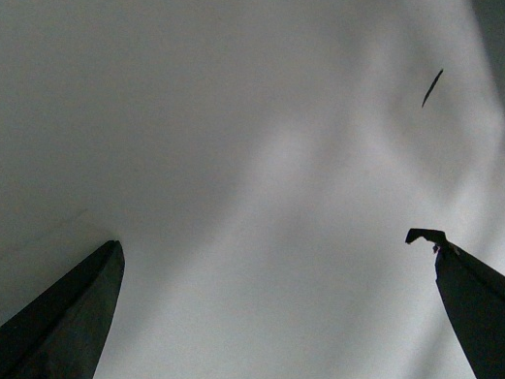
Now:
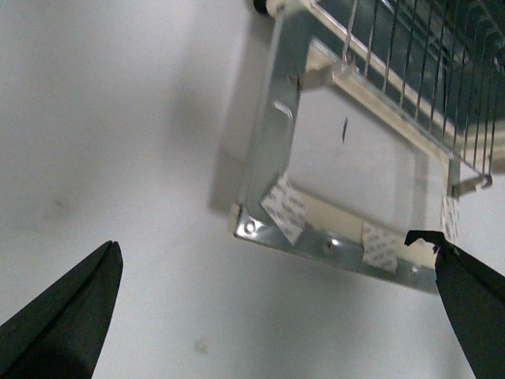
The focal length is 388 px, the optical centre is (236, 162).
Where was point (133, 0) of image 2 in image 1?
out of view
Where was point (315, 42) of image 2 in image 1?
out of view
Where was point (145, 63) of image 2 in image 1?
out of view
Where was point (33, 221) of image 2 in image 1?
out of view
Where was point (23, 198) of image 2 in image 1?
out of view
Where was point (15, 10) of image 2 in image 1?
out of view
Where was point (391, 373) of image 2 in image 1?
out of view
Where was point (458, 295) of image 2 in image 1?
on the gripper
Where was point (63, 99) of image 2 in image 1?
out of view
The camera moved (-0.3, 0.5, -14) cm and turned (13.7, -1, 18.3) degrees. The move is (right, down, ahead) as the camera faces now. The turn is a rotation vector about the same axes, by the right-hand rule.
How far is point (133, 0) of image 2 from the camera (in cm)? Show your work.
Same point in image 1: out of view, so can't triangulate
Estimated depth ≈ 21.9 cm
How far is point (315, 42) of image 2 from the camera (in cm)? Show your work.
Same point in image 1: out of view, so can't triangulate
Estimated depth ≈ 25.8 cm
